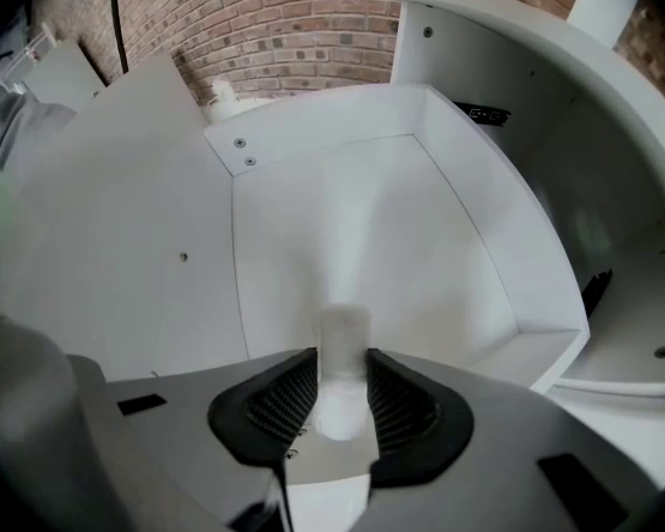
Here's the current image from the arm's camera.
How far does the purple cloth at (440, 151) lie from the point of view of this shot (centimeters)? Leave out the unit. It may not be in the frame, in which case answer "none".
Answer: none
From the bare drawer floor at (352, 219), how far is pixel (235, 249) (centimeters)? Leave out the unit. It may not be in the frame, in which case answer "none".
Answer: 14.6
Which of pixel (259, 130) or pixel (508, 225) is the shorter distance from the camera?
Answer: pixel (508, 225)
